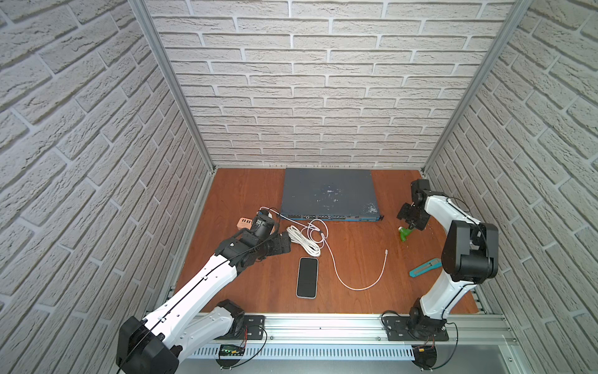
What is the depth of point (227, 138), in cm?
112.7
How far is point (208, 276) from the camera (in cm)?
48.6
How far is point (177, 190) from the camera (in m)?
0.959
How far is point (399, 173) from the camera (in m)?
1.221
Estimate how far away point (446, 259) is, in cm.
53.6
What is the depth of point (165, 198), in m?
0.869
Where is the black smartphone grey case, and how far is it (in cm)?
(307, 286), 83.6 cm
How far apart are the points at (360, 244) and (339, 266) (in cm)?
13.3
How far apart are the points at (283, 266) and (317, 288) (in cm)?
15.9
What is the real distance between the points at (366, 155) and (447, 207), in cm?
64.6
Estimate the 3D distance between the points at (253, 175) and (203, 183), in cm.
27.1
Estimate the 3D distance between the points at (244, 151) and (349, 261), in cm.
75.3
